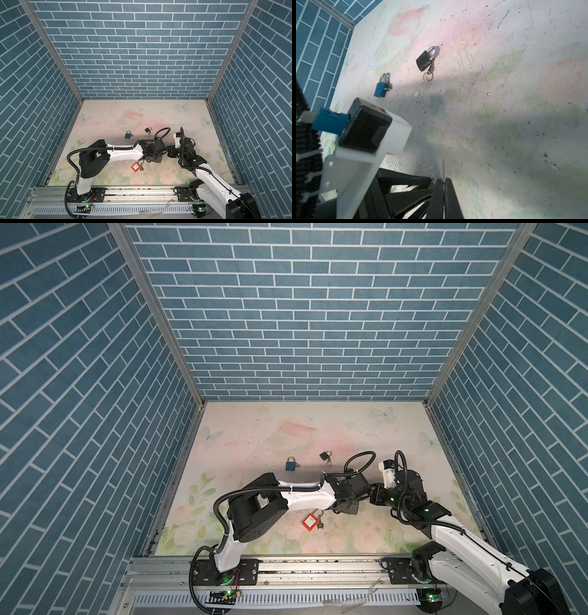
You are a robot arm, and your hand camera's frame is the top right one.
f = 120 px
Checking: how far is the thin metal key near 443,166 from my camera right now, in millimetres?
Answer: 181 millimetres
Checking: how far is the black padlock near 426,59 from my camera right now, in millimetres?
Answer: 250 millimetres
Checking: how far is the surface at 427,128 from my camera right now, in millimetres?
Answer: 217 millimetres
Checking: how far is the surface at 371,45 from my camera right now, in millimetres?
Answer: 468 millimetres
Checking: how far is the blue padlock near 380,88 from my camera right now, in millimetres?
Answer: 319 millimetres
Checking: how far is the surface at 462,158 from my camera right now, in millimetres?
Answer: 169 millimetres
